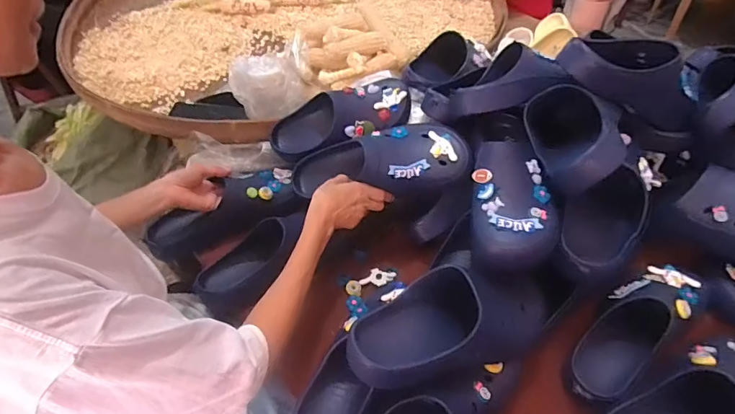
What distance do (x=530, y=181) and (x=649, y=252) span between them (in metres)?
0.282

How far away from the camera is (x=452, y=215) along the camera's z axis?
0.723 m

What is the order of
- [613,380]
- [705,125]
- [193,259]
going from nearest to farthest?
[613,380] < [705,125] < [193,259]

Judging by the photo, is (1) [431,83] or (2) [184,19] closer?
(1) [431,83]

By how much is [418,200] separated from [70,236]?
1.620 ft

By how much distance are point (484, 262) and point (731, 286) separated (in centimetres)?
38.6

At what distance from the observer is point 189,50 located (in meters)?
1.165

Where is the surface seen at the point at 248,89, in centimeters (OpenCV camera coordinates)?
(-23.4, -23.1, 88.1)

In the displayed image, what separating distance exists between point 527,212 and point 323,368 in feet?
1.081

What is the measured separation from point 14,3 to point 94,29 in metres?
1.100

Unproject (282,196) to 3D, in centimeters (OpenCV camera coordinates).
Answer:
(-14.6, -1.8, 77.8)

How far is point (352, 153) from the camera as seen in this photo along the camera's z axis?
76.5 cm

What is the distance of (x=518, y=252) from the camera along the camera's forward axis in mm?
561

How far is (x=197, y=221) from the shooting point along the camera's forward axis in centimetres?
79.8

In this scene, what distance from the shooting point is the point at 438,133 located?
2.358 ft

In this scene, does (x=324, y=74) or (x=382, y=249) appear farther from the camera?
(x=324, y=74)

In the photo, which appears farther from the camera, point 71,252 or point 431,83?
point 431,83

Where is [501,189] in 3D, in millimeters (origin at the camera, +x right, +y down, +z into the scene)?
(174, -23, 581)

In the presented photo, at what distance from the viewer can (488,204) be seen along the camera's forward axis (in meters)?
0.577

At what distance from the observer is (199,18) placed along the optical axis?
125.5cm

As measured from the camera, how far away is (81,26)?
1.246 meters

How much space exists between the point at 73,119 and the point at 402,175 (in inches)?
60.19

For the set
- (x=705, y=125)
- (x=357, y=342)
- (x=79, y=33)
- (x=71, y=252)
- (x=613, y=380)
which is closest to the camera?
(x=71, y=252)
